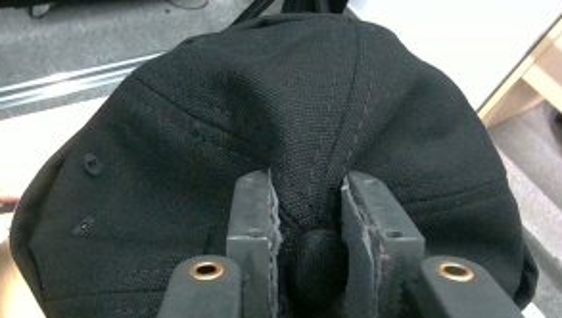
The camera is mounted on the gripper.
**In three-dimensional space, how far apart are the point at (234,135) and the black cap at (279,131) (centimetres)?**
2.2 cm

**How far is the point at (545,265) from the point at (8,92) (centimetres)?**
176.2 cm

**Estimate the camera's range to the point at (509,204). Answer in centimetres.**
15.6 cm

